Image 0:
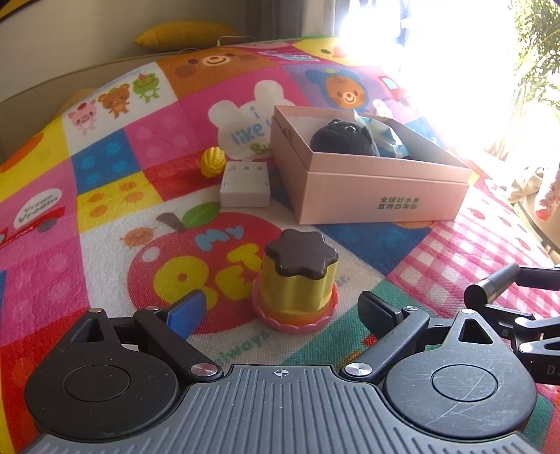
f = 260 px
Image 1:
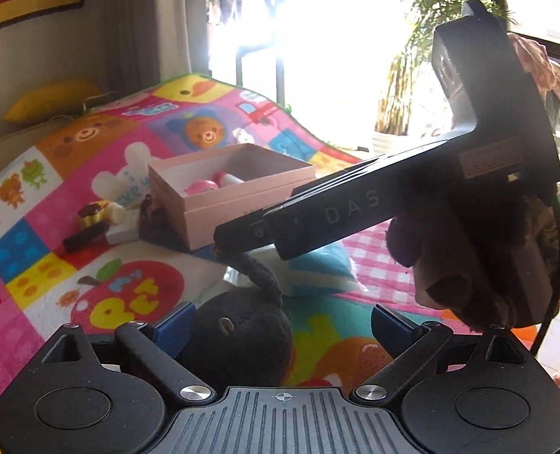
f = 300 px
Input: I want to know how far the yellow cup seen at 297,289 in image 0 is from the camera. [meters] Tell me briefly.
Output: 0.136 m, roughly.
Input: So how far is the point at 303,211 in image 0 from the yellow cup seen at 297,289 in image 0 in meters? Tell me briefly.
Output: Just about 0.101 m.
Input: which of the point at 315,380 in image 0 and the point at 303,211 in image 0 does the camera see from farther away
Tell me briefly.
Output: The point at 303,211 in image 0 is deeper.
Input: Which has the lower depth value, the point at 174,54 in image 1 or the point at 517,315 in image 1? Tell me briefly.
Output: The point at 517,315 in image 1 is nearer.
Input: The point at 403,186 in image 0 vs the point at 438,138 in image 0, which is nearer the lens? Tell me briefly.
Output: That would be the point at 403,186 in image 0.
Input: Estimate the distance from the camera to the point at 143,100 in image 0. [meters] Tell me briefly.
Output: 0.337 m.
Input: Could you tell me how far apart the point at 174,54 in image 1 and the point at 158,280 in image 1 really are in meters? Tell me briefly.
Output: ~0.734 m
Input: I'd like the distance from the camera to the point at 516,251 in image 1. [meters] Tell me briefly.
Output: Looks like 0.110 m.
